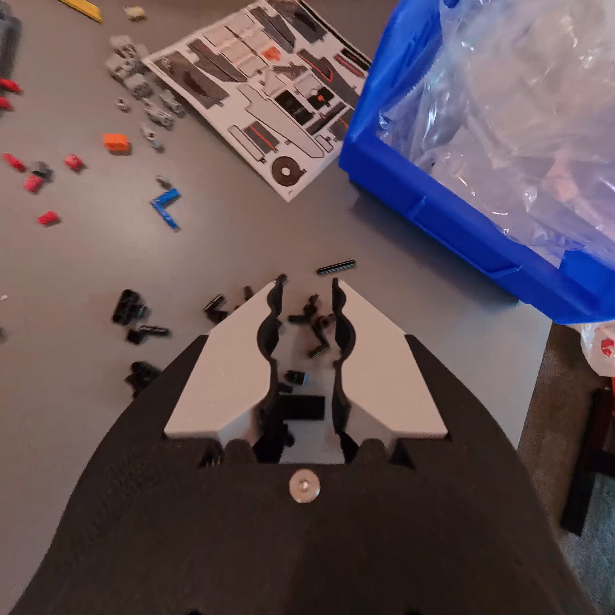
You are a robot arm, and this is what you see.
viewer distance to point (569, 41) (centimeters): 15.5
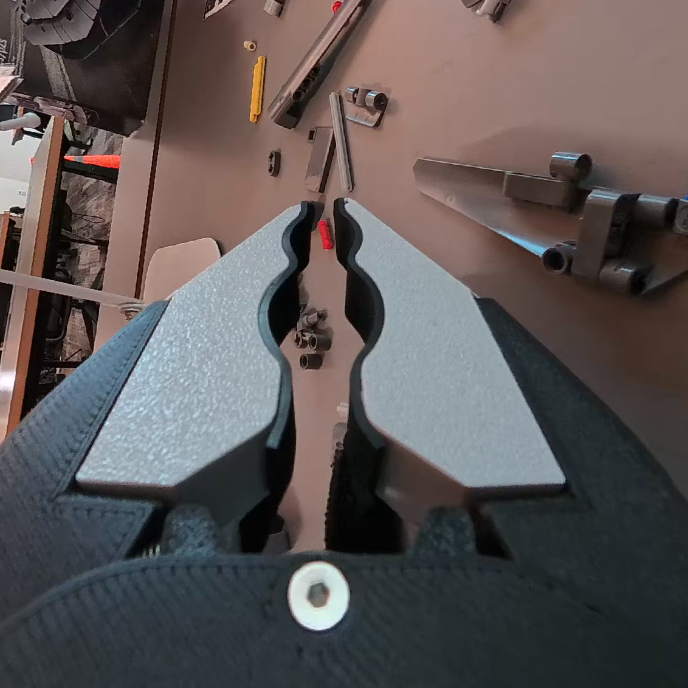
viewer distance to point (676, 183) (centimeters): 11.8
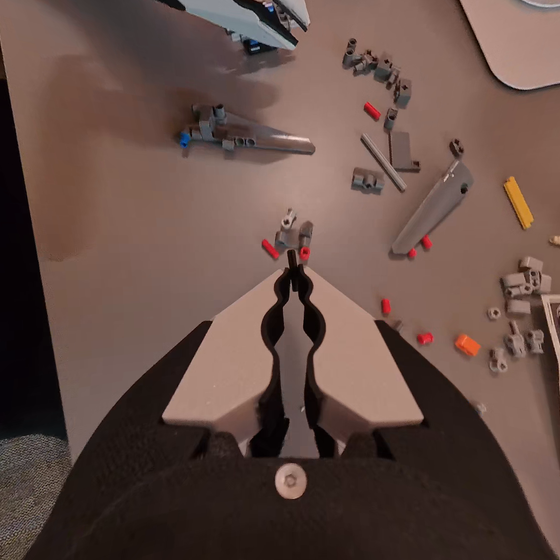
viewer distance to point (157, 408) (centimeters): 6.6
